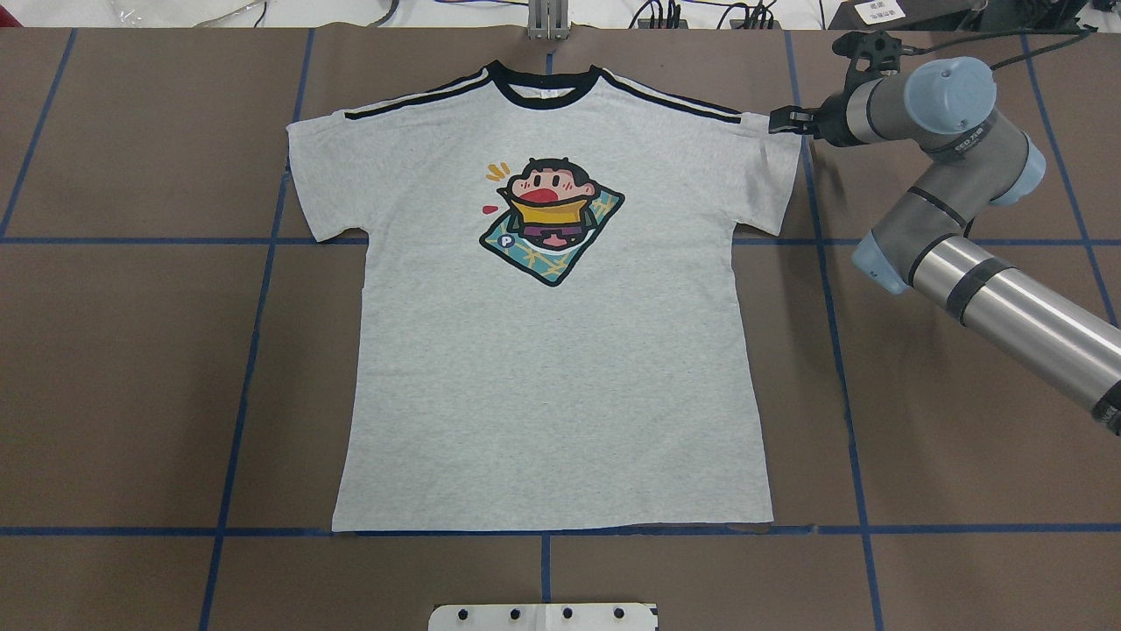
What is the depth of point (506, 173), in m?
0.933
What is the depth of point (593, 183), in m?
0.931
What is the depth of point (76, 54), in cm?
100.9
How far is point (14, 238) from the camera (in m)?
0.891
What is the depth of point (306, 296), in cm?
86.2
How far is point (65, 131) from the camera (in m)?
0.947
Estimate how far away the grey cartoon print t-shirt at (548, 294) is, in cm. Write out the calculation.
Physical size ≈ 53.0 cm
Edges: (359, 300), (736, 289)
Size in pixels = √((736 - 359)² + (300 - 289)²) = 377 px
Focal length ≈ 610 px
Depth = focal length × physical size / size in pixels = 610 × 53.0 / 377 = 85.8 cm
